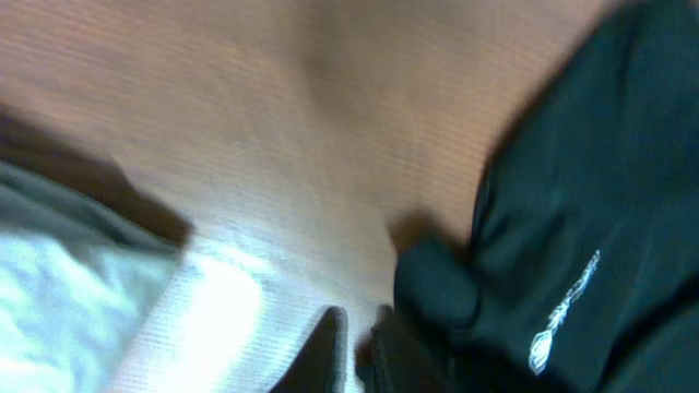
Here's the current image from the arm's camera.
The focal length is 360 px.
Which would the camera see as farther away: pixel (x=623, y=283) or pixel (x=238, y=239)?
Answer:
Pixel (x=623, y=283)
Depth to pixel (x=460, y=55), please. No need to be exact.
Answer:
0.22 m
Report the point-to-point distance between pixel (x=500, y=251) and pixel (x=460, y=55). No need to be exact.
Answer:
0.14 m
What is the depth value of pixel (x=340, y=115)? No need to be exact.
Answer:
0.22 m
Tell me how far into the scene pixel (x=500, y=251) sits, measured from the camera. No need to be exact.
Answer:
0.25 m
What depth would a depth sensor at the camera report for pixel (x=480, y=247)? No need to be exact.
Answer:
0.25 m
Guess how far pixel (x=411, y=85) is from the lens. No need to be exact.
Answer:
0.22 m
